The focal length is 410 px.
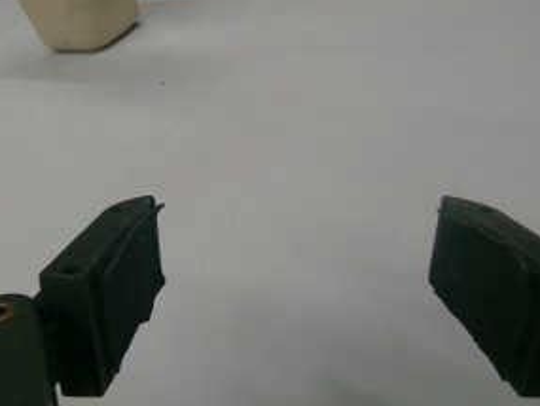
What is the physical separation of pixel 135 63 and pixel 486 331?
1.101 feet

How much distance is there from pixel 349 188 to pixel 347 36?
0.535 feet

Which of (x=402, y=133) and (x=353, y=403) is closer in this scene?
(x=353, y=403)

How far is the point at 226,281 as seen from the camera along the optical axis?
0.166 metres

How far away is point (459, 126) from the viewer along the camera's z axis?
0.211 metres

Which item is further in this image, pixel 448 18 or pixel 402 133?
pixel 448 18

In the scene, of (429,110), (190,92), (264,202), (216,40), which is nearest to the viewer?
(264,202)

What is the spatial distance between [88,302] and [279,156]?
161 mm

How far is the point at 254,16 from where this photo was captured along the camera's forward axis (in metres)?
0.371

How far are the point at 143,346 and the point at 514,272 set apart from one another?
0.414 ft

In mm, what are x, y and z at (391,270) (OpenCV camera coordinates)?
(46, 26, 156)

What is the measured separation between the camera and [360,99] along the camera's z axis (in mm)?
244

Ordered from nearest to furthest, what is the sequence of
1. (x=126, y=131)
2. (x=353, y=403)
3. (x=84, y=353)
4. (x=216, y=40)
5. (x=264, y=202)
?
(x=84, y=353)
(x=353, y=403)
(x=264, y=202)
(x=126, y=131)
(x=216, y=40)

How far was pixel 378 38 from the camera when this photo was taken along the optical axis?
0.295 m

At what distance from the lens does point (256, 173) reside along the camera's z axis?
21.2 cm

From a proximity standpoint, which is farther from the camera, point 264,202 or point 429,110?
point 429,110

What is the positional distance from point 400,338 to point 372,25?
0.827 feet

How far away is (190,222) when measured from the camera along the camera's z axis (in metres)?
0.194

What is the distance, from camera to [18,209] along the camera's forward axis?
0.740ft

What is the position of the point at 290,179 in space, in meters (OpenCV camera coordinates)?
(0.010, -0.012, 0.204)

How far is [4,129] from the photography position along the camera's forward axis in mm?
299

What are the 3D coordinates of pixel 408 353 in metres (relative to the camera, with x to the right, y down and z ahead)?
(0.045, 0.049, 0.133)

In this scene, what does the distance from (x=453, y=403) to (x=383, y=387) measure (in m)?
0.020
